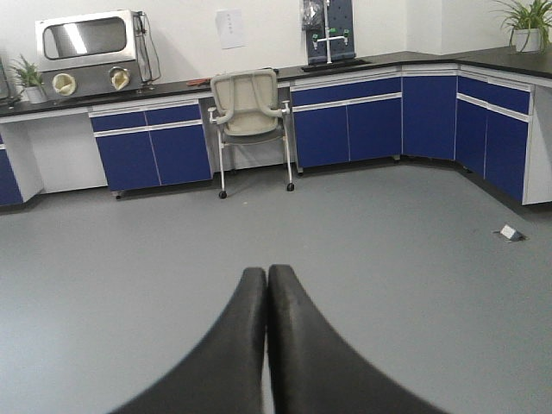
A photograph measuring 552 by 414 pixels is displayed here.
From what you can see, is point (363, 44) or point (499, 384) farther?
point (363, 44)

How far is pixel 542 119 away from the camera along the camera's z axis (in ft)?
6.66

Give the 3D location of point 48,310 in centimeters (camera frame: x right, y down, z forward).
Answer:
(-99.8, 56.8, 196.3)

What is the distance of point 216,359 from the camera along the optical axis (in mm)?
73

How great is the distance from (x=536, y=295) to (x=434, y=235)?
0.58 metres

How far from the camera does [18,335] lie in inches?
71.31

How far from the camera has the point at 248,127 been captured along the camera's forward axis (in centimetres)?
291.9

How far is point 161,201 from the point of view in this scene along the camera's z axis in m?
3.13

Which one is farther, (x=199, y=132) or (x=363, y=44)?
(x=363, y=44)

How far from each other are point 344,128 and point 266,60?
1.00 m

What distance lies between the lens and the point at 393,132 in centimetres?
314.4

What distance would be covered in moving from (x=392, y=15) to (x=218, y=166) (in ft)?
6.23

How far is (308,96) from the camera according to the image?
3.02 metres

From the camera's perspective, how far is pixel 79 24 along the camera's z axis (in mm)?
3108

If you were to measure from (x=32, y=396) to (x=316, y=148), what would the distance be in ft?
7.57

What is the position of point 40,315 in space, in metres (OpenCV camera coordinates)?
(-1.026, 0.581, 1.941)

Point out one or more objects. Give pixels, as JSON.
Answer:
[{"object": "mesh chair", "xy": [251, 108]}]

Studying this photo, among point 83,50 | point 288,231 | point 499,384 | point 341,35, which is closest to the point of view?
point 499,384
